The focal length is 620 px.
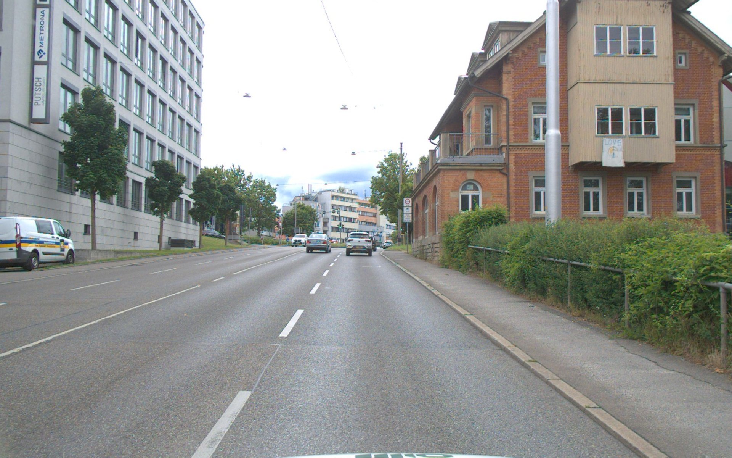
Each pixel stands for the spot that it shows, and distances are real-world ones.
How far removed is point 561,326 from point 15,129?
27.6m

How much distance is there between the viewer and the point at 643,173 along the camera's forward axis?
95.0 feet

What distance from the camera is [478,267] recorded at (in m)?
21.7

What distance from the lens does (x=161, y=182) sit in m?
42.4

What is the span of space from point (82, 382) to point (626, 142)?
2648 cm

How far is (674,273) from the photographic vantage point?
7822mm

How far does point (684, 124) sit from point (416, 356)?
87.6 feet

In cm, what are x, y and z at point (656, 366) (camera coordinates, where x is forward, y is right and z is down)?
(692, 319, 152)

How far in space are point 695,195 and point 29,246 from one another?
2895cm

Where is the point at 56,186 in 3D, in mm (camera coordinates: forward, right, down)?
(32462, -16623, -1971)

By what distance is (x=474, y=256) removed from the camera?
839 inches

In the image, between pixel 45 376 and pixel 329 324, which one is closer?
pixel 45 376

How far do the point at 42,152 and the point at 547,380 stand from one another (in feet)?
102

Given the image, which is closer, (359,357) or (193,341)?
(359,357)

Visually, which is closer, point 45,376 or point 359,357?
point 45,376

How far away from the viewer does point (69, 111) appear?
3260 cm

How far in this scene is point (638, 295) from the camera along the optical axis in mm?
8987

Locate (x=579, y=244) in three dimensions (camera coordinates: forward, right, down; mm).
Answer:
(11570, 3896, 337)

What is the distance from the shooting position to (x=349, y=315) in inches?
445

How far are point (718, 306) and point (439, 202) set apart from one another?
76.0ft

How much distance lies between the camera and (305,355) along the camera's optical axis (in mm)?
7534

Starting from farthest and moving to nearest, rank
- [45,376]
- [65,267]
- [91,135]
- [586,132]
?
[91,135] → [586,132] → [65,267] → [45,376]

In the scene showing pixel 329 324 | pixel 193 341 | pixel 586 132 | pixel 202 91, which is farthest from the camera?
pixel 202 91
